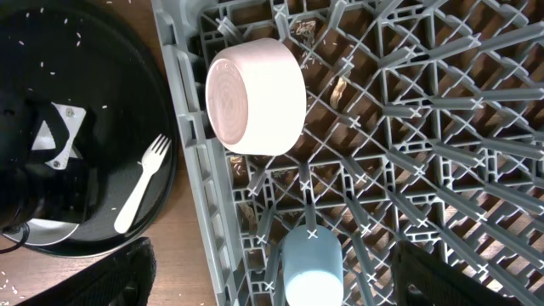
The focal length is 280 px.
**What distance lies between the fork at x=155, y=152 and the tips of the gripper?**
About 315 millimeters

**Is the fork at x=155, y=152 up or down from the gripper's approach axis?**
Down

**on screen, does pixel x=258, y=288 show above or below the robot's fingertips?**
Below

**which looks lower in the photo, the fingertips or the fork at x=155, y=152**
The fingertips

